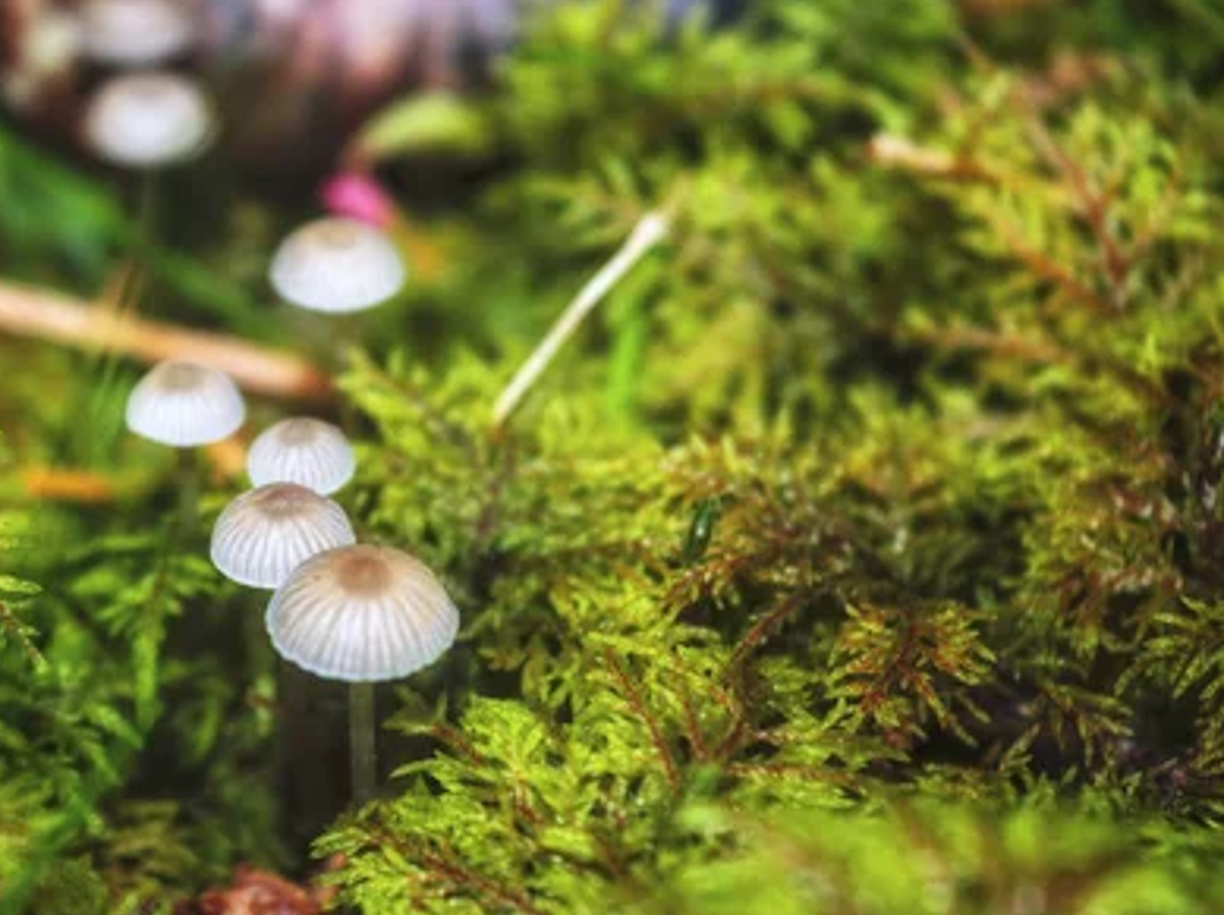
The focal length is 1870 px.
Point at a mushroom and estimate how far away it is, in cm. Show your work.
Position in the image: (363, 630)
Edge pixels: (360, 800), (363, 545)
Apparent size = √((363 - 360)² + (800 - 545)²) = 255 px
Actual size ≈ 1.3 cm
Depth = focal length · actual size / apparent size = 1870 · 1.3 / 255 = 9.5 cm
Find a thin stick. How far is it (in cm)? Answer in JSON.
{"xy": [39, 316], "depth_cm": 14.2}
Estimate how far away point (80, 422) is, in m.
0.130
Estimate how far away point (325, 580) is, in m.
0.097
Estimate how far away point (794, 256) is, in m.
0.131
